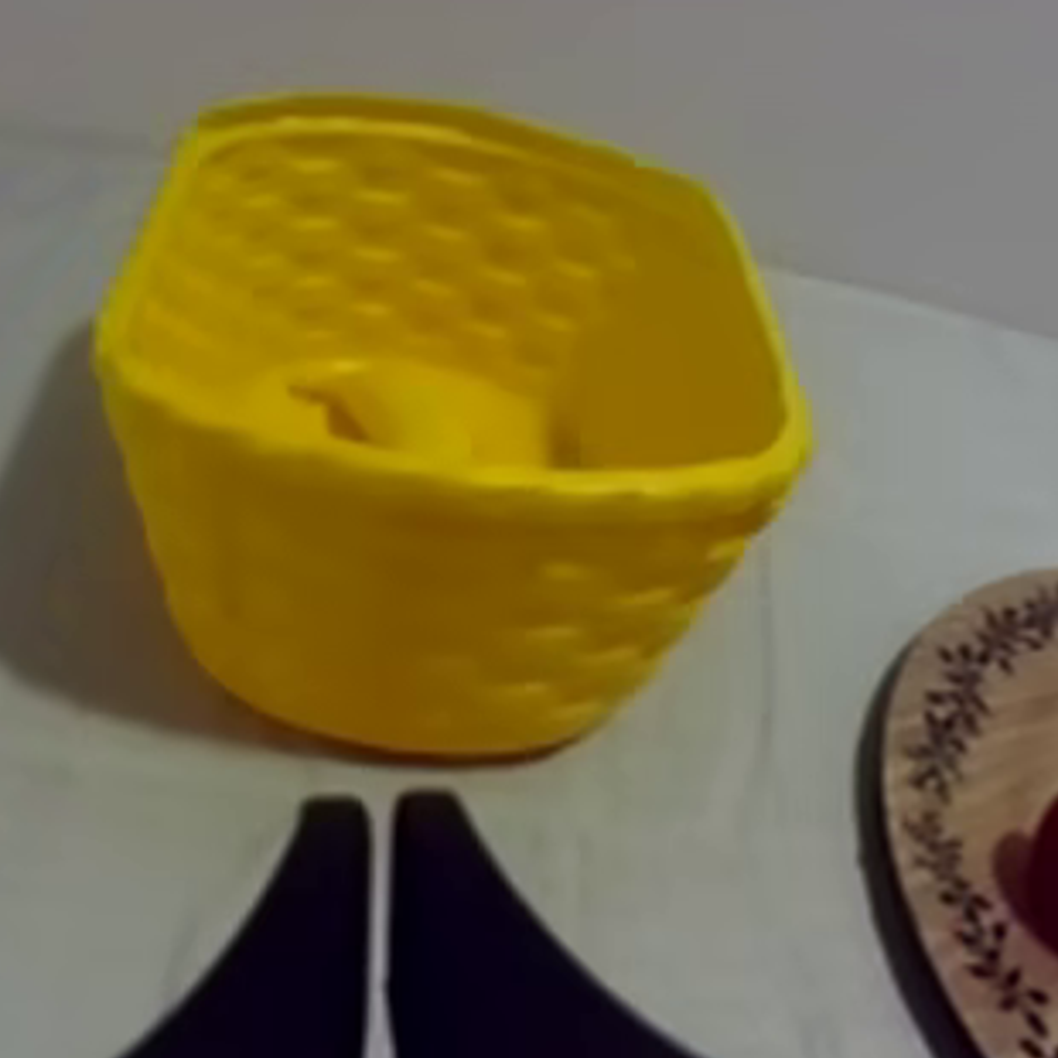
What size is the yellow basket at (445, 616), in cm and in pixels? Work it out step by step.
Physical size: about 18.4 cm
Edge pixels: (97, 331), (760, 531)
Size in pixels = sqrt((760 - 97)^2 + (531 - 331)^2) = 693 px
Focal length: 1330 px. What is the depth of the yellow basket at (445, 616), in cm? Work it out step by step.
Distance from the camera = focal length * physical size / size in pixels = 1330 * 18.4 / 693 = 35.3 cm
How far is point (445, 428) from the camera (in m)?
0.507
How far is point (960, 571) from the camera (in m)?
0.503
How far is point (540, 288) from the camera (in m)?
0.500
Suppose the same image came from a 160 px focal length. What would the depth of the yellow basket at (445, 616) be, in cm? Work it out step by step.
Distance from the camera = focal length * physical size / size in pixels = 160 * 18.4 / 693 = 4.2 cm
